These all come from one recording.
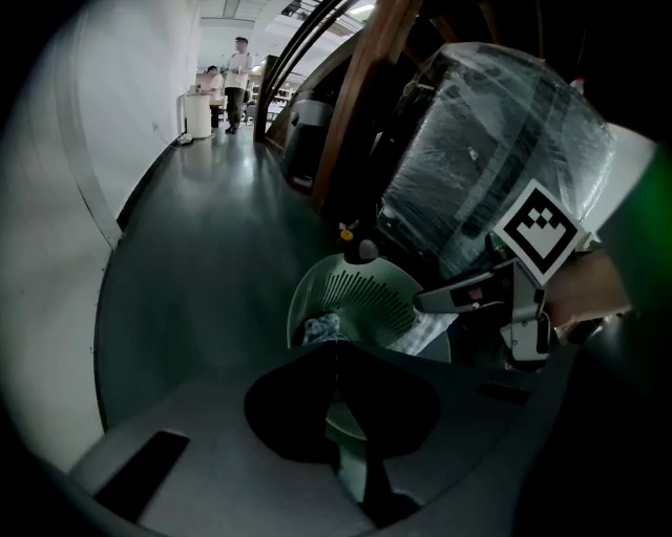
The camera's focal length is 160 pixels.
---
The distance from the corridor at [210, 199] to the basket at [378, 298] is 106.9 centimetres.
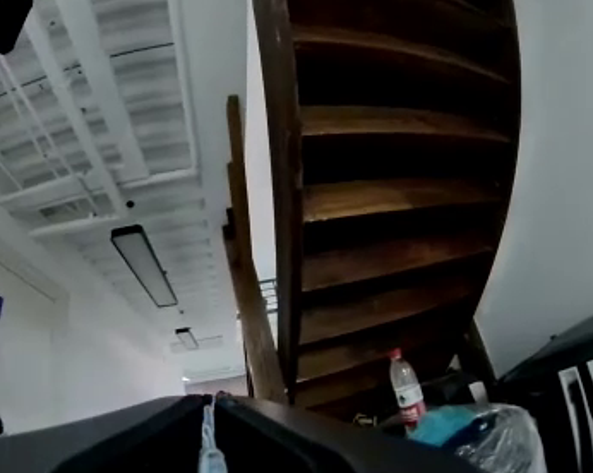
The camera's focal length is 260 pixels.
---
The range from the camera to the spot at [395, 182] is 109.4 centimetres.
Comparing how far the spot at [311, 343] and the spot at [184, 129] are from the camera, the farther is the spot at [184, 129].
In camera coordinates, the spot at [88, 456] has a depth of 3.5 centimetres.
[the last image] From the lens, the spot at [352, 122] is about 86.6 centimetres away.
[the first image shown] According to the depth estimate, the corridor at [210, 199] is 78.7 centimetres from the camera.
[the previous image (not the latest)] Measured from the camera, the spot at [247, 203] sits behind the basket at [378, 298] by 40.0 centimetres.
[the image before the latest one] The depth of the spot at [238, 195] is 88.3 centimetres.
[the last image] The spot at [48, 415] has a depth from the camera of 76.4 centimetres.
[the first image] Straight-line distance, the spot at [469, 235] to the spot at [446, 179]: 18.5 centimetres.
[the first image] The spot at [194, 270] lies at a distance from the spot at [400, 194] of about 83.4 centimetres.
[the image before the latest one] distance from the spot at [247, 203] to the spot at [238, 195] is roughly 12.4 centimetres
